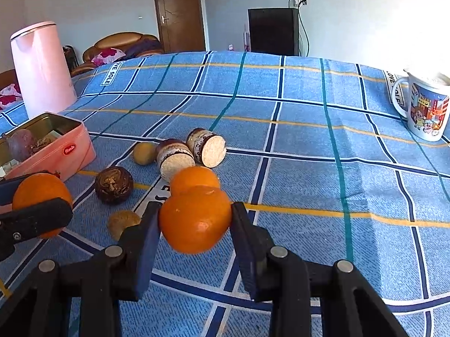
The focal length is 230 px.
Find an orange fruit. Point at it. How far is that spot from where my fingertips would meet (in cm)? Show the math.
Where the fingertips would meet: at (195, 212), depth: about 12.9 cm
Orange fruit: at (194, 219), depth: about 10.0 cm
Forward = object depth - fingertip depth = 10.0 - 12.9 = -2.9 cm
Right of the fingertips: about -0.1 cm
Down from the fingertips: about -0.5 cm
Distance = sqrt(forward^2 + right^2 + down^2) = sqrt((-2.9)^2 + (-0.1)^2 + (-0.5)^2) = 2.9 cm
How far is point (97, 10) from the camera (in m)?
3.36
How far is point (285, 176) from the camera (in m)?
0.20
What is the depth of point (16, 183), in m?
0.13
